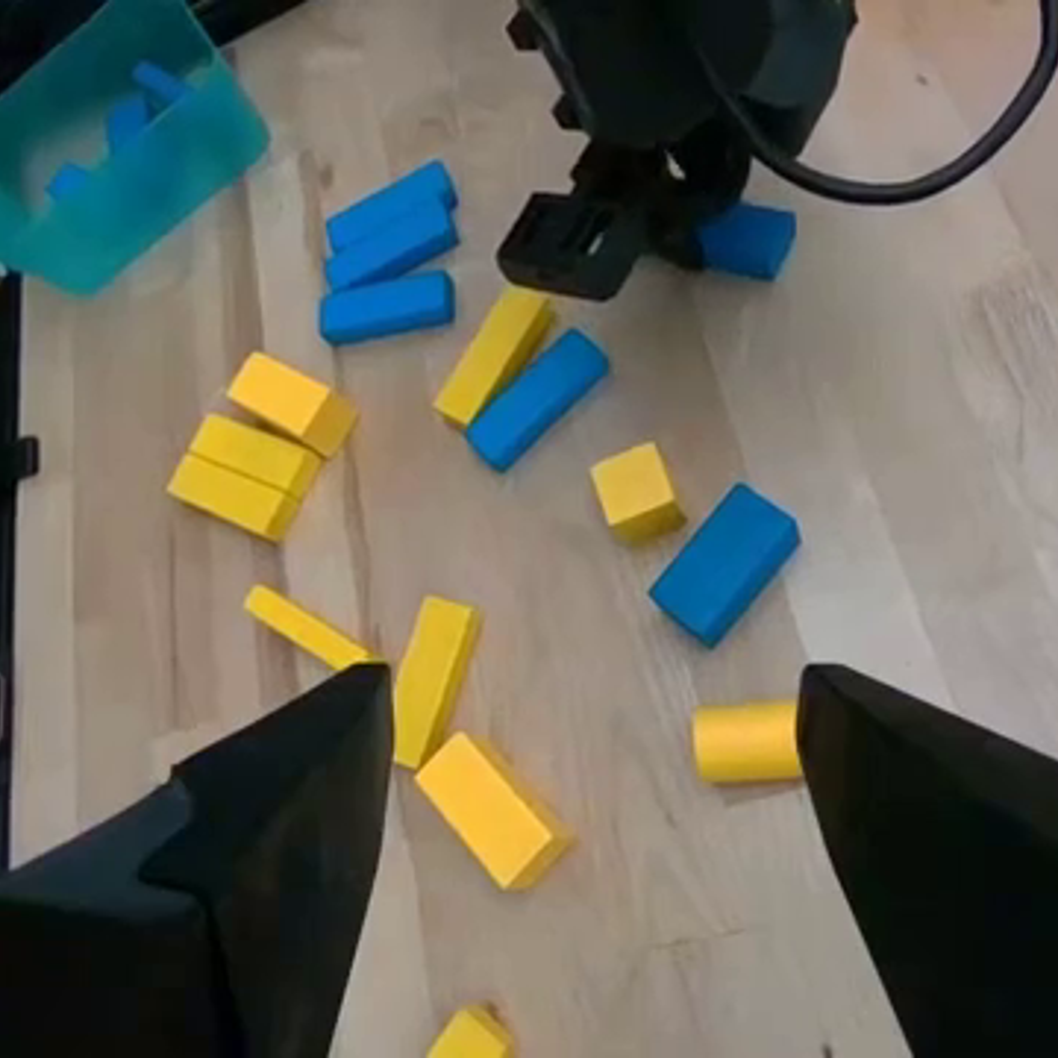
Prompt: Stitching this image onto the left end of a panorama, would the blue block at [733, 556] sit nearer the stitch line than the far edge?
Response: yes

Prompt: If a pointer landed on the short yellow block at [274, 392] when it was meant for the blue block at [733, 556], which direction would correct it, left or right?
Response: right

